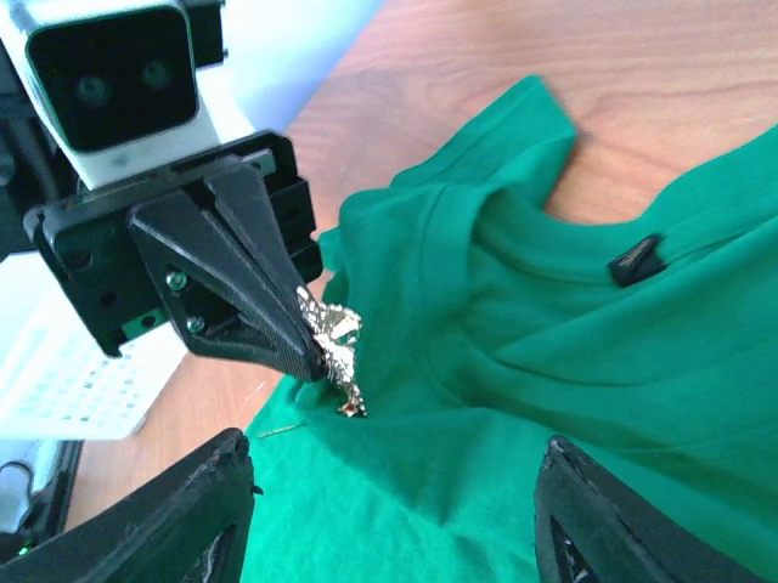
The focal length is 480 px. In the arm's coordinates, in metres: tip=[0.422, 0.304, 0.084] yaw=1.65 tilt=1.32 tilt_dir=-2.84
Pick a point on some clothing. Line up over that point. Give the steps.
Clothing: pixel (503, 340)
Where the gripper would land: (562, 532)
Error right in the image ~ -0.004 m
Error up in the image ~ 0.067 m
Image right, in the arm's axes = (cos(yaw), sin(yaw)) = (cos(1.65), sin(1.65)) = (-0.079, 0.997)
Image up, in the arm's axes = (-sin(yaw), cos(yaw)) = (-0.997, -0.079)
Move = error right * image right + error up * image up = -0.004 * (-0.079, 0.997) + 0.067 * (-0.997, -0.079) = (-0.066, -0.009) m
Target = tip + move = (0.422, 0.304) + (-0.066, -0.009) = (0.356, 0.295) m
Distance to move = sqrt((-0.066)**2 + (-0.009)**2) = 0.067 m
Lined up to begin with (within 0.02 m)? 0.067 >= 0.02, so no
